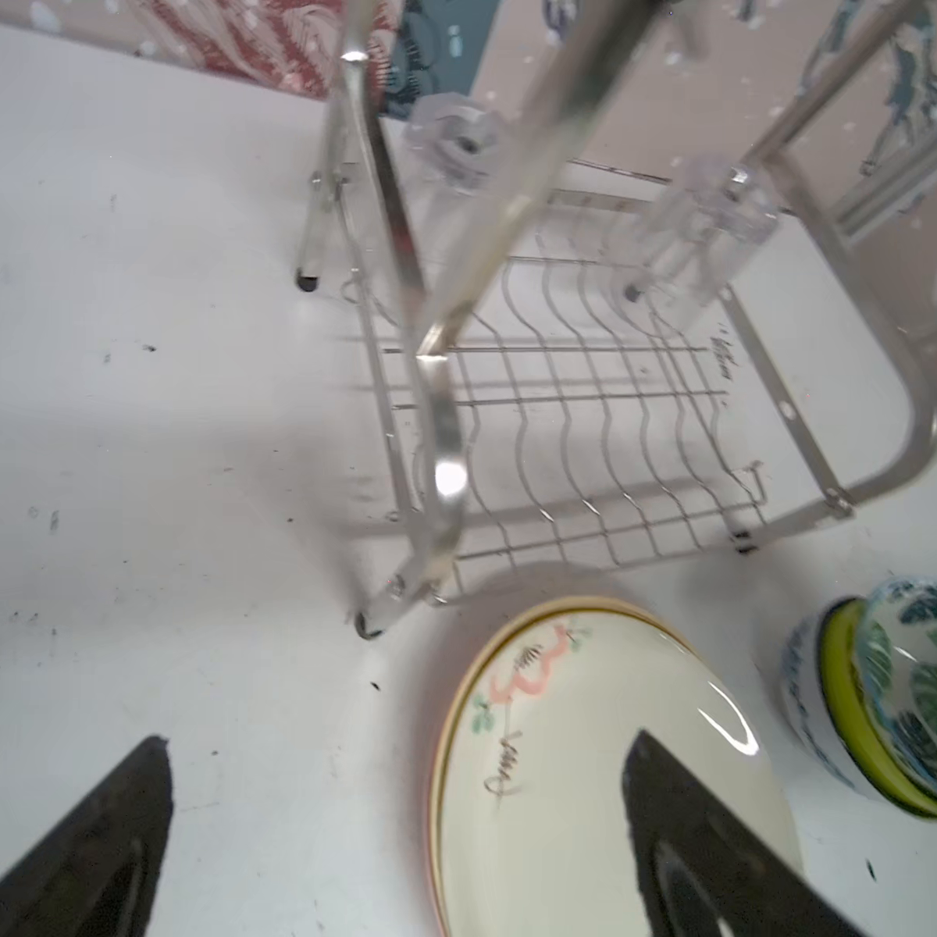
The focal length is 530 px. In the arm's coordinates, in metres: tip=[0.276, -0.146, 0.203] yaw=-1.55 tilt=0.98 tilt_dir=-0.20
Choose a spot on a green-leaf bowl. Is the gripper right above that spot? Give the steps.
Green-leaf bowl: pixel (913, 689)
Where the gripper would land: (265, 755)
Gap right in the image ~ 0.395 m
Gap up in the image ~ 0.033 m
Image right, in the arm's axes = (cos(yaw), sin(yaw)) = (cos(-1.55), sin(-1.55)) = (0.021, -1.000)
Image up, in the arm's axes = (-sin(yaw), cos(yaw)) = (1.000, 0.021)
Move = gap right * image right + gap up * image up = 0.395 * (0.021, -1.000) + 0.033 * (1.000, 0.021) = (0.041, -0.394) m
Goal = tip + move = (0.276, -0.146) + (0.041, -0.394) = (0.317, -0.540) m
Length of the move = sqrt(0.041**2 + (-0.394)**2) = 0.396 m
Lined up (within 0.02 m)? 0.396 >= 0.02, so no
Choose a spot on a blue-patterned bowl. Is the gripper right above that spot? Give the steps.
Blue-patterned bowl: pixel (799, 696)
Where the gripper would land: (265, 755)
Gap right in the image ~ 0.317 m
Gap up in the image ~ 0.028 m
Image right, in the arm's axes = (cos(yaw), sin(yaw)) = (cos(-1.55), sin(-1.55)) = (0.021, -1.000)
Image up, in the arm's axes = (-sin(yaw), cos(yaw)) = (1.000, 0.021)
Move = gap right * image right + gap up * image up = 0.317 * (0.021, -1.000) + 0.028 * (1.000, 0.021) = (0.035, -0.316) m
Goal = tip + move = (0.276, -0.146) + (0.035, -0.316) = (0.311, -0.462) m
Length of the move = sqrt(0.035**2 + (-0.316)**2) = 0.318 m
Lined up (within 0.02 m)? 0.318 >= 0.02, so no
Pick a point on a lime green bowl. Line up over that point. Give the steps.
Lime green bowl: pixel (839, 650)
Where the gripper would land: (265, 755)
Gap right in the image ~ 0.319 m
Gap up in the image ~ 0.049 m
Image right, in the arm's axes = (cos(yaw), sin(yaw)) = (cos(-1.55), sin(-1.55)) = (0.021, -1.000)
Image up, in the arm's axes = (-sin(yaw), cos(yaw)) = (1.000, 0.021)
Move = gap right * image right + gap up * image up = 0.319 * (0.021, -1.000) + 0.049 * (1.000, 0.021) = (0.056, -0.318) m
Goal = tip + move = (0.276, -0.146) + (0.056, -0.318) = (0.332, -0.464) m
Length of the move = sqrt(0.056**2 + (-0.318)**2) = 0.323 m
Lined up before the move (within 0.02 m)? 0.323 >= 0.02, so no
